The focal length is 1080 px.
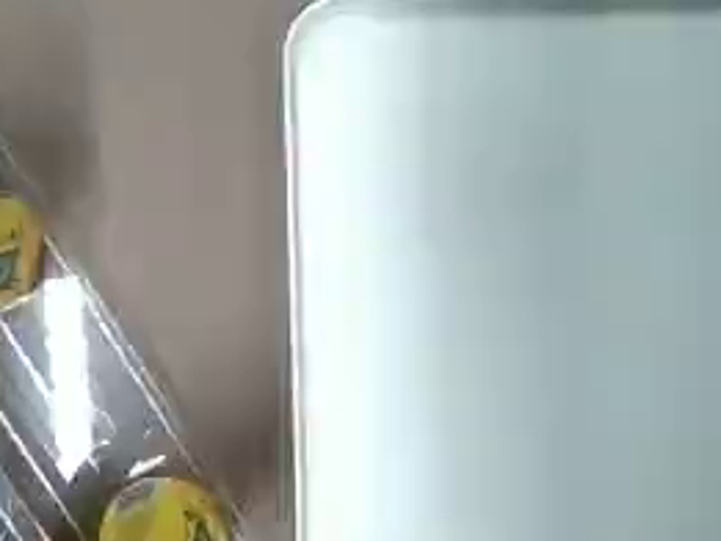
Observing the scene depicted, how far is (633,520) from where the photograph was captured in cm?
61.4

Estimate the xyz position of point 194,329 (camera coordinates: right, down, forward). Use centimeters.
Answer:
(-9.3, 3.3, 59.2)

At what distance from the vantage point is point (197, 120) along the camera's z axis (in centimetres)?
58.4

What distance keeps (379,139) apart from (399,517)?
0.212 metres

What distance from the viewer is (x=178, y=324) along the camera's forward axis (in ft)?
1.938

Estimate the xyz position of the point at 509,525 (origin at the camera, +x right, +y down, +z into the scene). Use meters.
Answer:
(0.085, 0.146, 0.609)

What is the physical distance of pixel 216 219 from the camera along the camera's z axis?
58.8 centimetres

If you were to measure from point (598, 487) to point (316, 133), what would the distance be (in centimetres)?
25.4

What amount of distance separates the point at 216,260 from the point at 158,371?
70mm

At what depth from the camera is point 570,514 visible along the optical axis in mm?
612

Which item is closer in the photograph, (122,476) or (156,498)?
(156,498)

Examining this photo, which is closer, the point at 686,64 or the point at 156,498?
the point at 156,498

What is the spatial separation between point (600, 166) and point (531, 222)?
0.155 feet

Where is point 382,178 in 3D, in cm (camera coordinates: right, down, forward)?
(1.1, -4.9, 59.1)

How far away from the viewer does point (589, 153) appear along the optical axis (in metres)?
0.598

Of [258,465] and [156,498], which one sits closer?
[156,498]

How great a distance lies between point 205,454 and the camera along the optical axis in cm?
59.7

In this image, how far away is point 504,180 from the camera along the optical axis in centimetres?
59.6

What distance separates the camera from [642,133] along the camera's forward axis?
0.599 metres

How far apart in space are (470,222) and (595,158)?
2.95 inches

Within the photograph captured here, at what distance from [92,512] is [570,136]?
1.108ft
